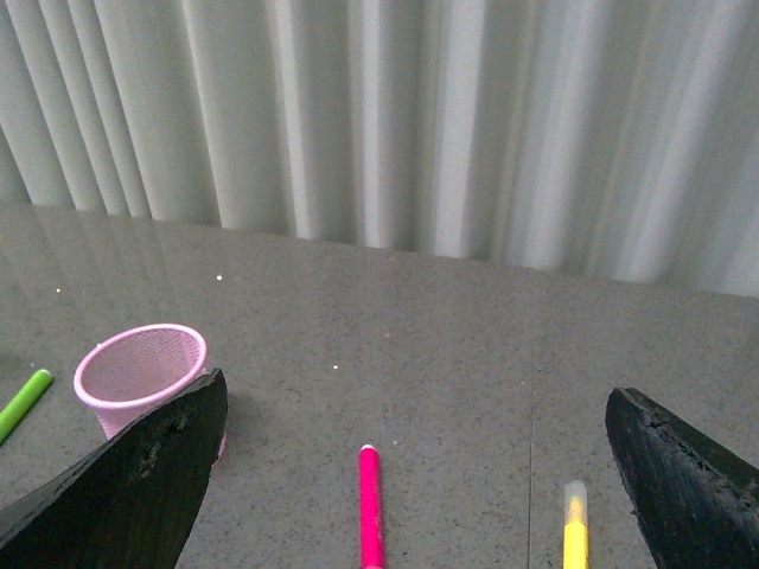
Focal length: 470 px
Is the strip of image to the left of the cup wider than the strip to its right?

no

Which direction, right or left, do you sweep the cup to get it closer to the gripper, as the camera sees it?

right

